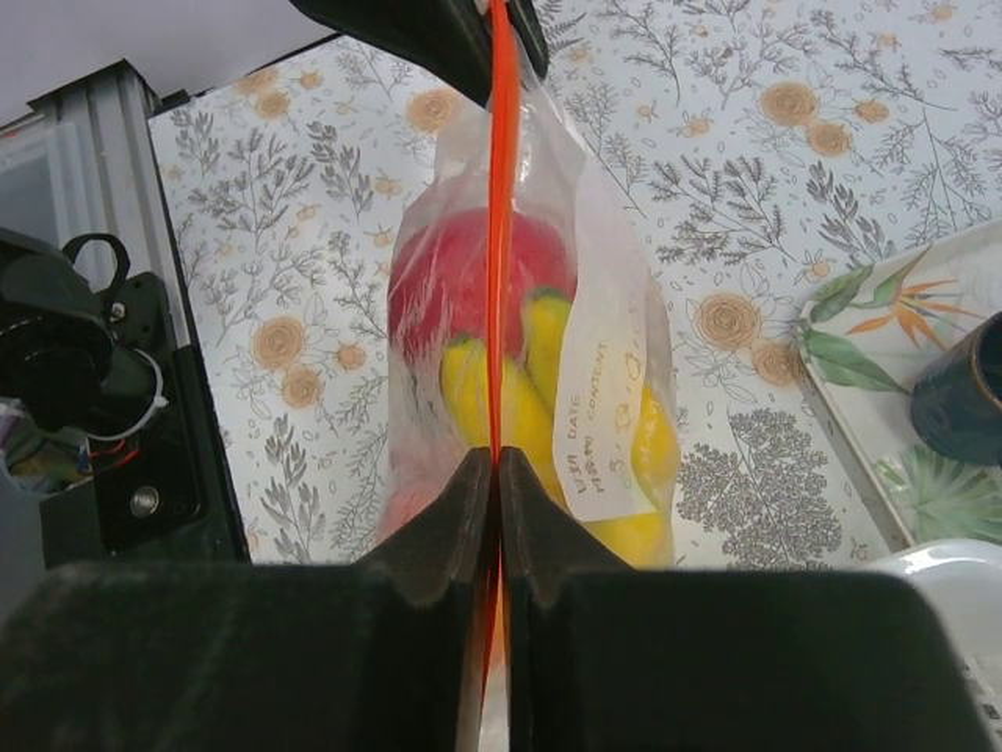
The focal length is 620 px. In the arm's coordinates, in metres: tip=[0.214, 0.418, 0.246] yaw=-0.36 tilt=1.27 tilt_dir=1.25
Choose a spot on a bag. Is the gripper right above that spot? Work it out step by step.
Bag: at (586, 395)
Going straight down, the gripper lands at: (552, 563)
Gap right in the image: about 0.023 m
Gap up in the image: about 0.027 m
Image right, in the arm's axes = (cos(yaw), sin(yaw)) = (cos(-0.36), sin(-0.36)) = (0.936, -0.352)
Image up, in the arm's axes = (-sin(yaw), cos(yaw)) = (0.352, 0.936)
Move = gap right * image right + gap up * image up = 0.023 * (0.936, -0.352) + 0.027 * (0.352, 0.936) = (0.031, 0.017) m
New position = tip + move = (0.214, 0.418) + (0.031, 0.017) = (0.245, 0.435) m
Distance to move = sqrt(0.031^2 + 0.017^2) = 0.035 m
Lined up (within 0.02 m)? 0.035 >= 0.02, so no
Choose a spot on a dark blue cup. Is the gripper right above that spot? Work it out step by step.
Dark blue cup: at (958, 392)
Going straight down, the gripper lands at: (552, 563)
Gap right in the image: about 0.202 m
Gap up in the image: about 0.068 m
Image right, in the arm's axes = (cos(yaw), sin(yaw)) = (cos(-0.36), sin(-0.36)) = (0.936, -0.352)
Image up, in the arm's axes = (-sin(yaw), cos(yaw)) = (0.352, 0.936)
Move = gap right * image right + gap up * image up = 0.202 * (0.936, -0.352) + 0.068 * (0.352, 0.936) = (0.213, -0.007) m
New position = tip + move = (0.214, 0.418) + (0.213, -0.007) = (0.427, 0.411) m
Distance to move = sqrt(0.213^2 + (-0.007)^2) = 0.213 m
Lined up (within 0.02 m)? 0.213 >= 0.02, so no
